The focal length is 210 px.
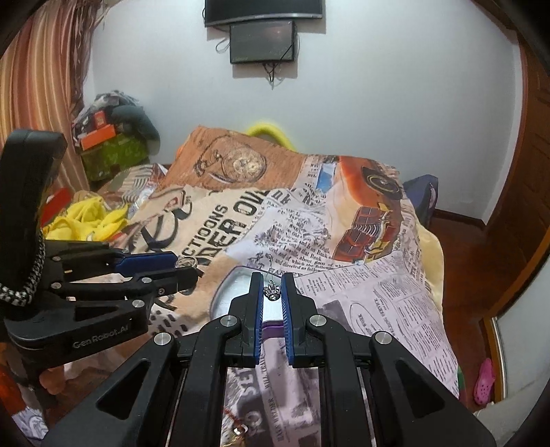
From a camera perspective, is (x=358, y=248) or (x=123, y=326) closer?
(x=123, y=326)

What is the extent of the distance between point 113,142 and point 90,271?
1565 millimetres

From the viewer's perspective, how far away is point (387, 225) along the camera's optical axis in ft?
1.267

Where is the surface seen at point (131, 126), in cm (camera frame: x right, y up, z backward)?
(-103.1, 76.6, -123.7)

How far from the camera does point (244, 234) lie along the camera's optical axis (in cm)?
32.8

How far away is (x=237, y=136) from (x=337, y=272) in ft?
1.937

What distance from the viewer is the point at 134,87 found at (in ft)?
3.958

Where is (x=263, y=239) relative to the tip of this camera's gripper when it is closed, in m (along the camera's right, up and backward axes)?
(-0.008, 0.018, -0.183)

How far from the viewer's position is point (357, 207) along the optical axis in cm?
49.0

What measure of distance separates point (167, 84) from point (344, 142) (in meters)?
1.339

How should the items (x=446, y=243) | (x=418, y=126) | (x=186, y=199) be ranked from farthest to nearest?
(x=446, y=243), (x=418, y=126), (x=186, y=199)

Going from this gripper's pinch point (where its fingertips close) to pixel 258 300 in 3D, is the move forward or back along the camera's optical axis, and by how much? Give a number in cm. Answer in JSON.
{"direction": "back", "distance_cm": 3.5}

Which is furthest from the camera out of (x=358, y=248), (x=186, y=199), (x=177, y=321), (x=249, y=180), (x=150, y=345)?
(x=249, y=180)

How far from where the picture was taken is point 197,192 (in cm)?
50.7

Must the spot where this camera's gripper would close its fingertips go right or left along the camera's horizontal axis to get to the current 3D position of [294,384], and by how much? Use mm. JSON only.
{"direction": "right", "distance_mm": 24}

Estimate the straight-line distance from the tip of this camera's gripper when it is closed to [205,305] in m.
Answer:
0.150

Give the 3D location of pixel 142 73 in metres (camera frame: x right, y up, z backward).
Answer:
(-0.993, 1.212, -1.127)

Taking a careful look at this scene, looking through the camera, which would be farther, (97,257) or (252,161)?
(252,161)

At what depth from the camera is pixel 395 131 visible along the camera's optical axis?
109.4 cm

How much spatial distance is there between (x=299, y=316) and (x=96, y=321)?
9.1cm

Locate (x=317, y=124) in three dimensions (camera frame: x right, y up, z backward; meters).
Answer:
(0.318, 0.647, -1.213)

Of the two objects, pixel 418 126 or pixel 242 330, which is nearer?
pixel 242 330

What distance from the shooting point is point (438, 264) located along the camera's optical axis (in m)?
0.354

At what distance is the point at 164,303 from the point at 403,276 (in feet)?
1.129

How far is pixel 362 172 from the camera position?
0.598 meters

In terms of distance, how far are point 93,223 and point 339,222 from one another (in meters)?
0.678

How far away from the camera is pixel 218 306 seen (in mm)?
216
